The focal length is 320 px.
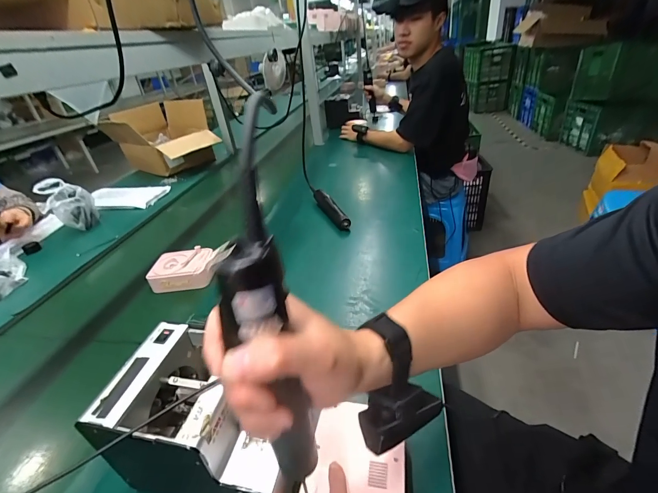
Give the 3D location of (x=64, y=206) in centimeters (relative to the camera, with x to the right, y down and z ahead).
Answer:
(-77.1, -11.7, 93.8)

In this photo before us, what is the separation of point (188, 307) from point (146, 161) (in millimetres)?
887

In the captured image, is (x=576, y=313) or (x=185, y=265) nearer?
(x=576, y=313)

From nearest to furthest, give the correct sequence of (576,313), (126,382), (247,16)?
(576,313) < (126,382) < (247,16)

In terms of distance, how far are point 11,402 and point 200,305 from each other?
12.87 inches

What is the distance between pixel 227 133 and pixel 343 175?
0.666 metres

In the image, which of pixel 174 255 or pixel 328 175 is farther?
pixel 328 175

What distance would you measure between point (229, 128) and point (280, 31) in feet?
1.595

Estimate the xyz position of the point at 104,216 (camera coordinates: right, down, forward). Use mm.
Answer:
(-763, -101, 1093)

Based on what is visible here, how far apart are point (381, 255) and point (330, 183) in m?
0.525

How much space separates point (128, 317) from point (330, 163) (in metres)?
0.865

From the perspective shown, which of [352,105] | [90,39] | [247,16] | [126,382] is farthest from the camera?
[352,105]

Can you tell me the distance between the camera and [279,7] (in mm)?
1450

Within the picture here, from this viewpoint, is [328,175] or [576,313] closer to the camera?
[576,313]

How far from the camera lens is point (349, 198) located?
1.117m

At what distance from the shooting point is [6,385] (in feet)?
2.327

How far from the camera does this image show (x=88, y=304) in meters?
0.874

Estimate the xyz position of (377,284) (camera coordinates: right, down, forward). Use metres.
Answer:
(0.096, 0.075, 0.638)

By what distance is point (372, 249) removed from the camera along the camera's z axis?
74.1 cm

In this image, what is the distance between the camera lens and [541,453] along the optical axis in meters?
0.447

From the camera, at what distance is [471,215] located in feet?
6.584

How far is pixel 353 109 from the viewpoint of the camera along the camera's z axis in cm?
170.8

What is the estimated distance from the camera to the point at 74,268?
0.826 metres
